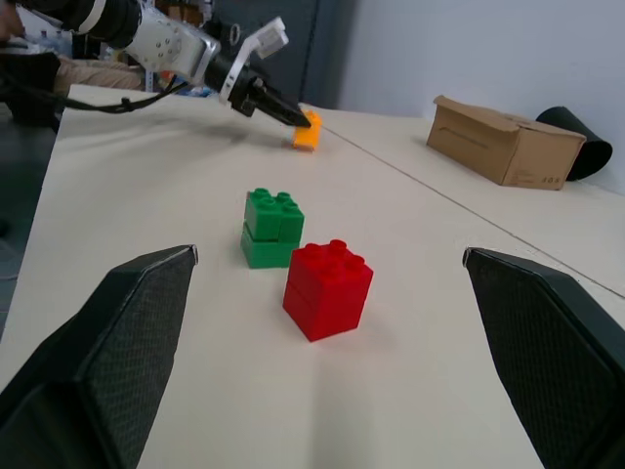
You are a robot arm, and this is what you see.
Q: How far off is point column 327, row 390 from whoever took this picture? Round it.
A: ~7 inches
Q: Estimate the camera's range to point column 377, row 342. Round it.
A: ~8 inches
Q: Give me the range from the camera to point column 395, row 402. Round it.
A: ~7 inches
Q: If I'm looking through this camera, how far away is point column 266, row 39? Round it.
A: ~18 inches
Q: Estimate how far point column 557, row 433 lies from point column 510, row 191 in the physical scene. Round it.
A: ~20 inches
